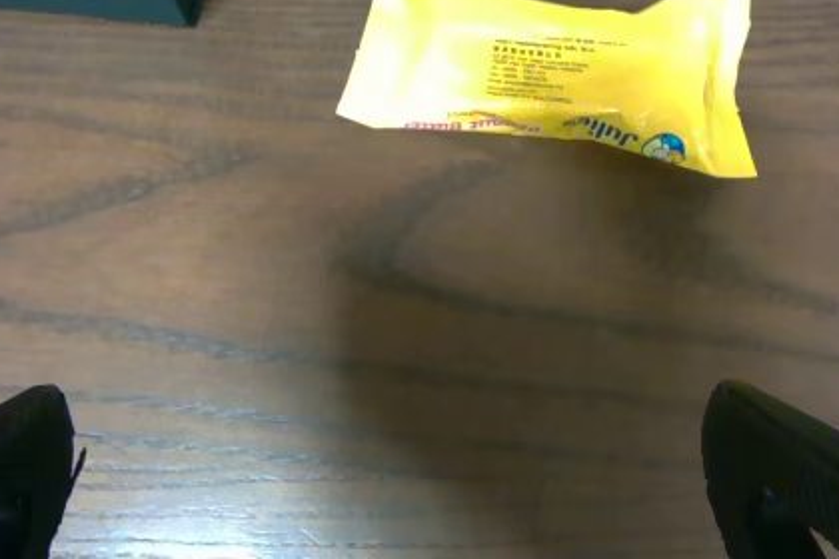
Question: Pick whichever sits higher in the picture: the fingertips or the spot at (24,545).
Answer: the fingertips

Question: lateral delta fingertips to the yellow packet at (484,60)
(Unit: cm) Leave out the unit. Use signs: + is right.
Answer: 3.3

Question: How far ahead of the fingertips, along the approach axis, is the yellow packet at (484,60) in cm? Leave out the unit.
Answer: 13.1

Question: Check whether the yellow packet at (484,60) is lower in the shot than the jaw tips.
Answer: no

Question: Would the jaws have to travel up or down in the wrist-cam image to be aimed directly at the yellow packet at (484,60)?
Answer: up

